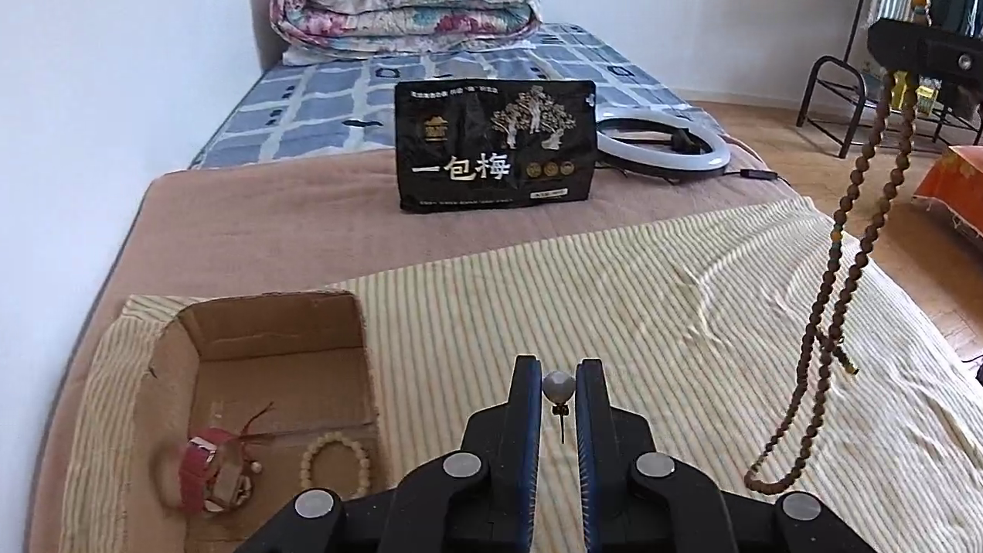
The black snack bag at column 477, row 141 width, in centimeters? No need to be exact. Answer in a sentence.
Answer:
Side to side, the width of the black snack bag at column 477, row 141 is about 15 cm.
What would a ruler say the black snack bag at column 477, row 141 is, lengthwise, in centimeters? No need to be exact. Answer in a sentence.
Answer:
Along its longest axis, the black snack bag at column 477, row 141 measures 23 cm.
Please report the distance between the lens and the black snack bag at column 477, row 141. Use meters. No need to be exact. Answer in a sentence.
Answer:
The estimated depth of the black snack bag at column 477, row 141 from the camera is 0.52 m.
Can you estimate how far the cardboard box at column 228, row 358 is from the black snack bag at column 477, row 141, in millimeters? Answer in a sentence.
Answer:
The estimated distance from the cardboard box at column 228, row 358 to the black snack bag at column 477, row 141 is 347 mm.
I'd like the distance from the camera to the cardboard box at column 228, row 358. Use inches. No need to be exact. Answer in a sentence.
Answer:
Looking through the camera, the cardboard box at column 228, row 358 is about 13 in away.
